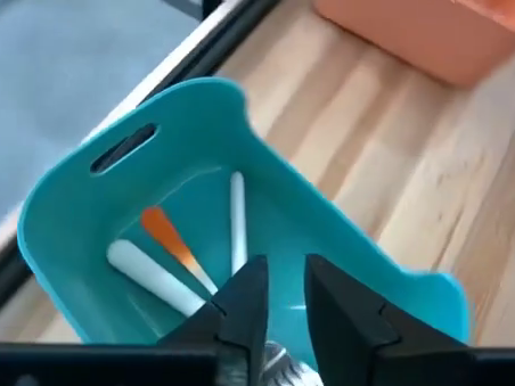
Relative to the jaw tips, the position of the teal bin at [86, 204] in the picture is higher.
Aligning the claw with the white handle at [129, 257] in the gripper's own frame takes 9cm left and 5cm down.
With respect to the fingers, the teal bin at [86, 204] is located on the left.
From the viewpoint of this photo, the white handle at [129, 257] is 23cm away.
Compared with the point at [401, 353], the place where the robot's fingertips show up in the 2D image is higher.
